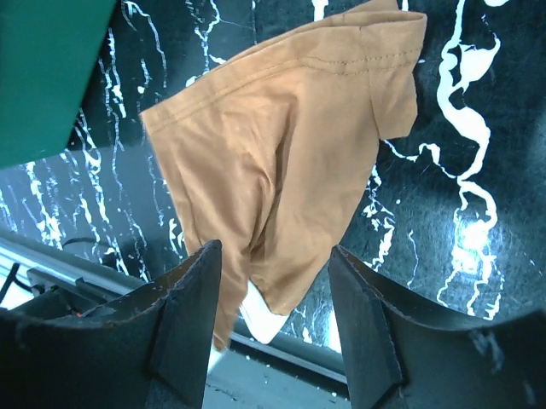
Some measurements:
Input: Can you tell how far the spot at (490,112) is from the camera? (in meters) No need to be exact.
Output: Roughly 0.16 meters.
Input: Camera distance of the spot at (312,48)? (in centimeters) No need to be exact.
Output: Roughly 17 centimeters.
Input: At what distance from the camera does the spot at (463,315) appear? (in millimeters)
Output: Roughly 70 millimeters.
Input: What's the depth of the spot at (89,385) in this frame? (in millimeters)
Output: Roughly 53 millimeters.
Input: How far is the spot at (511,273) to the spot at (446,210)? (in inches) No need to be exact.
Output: Roughly 2 inches.
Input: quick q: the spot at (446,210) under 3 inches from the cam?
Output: No.
